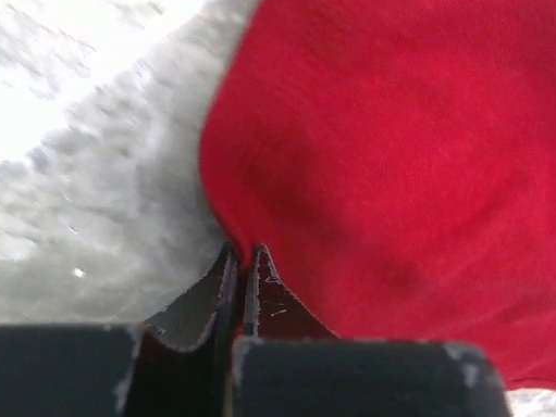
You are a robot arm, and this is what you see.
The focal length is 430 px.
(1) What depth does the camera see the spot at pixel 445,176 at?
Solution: about 16.4cm
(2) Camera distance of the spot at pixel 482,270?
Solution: about 18.5cm
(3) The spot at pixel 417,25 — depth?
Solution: about 14.0cm
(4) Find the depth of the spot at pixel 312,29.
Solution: about 13.1cm
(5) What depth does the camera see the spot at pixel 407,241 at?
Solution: about 16.7cm
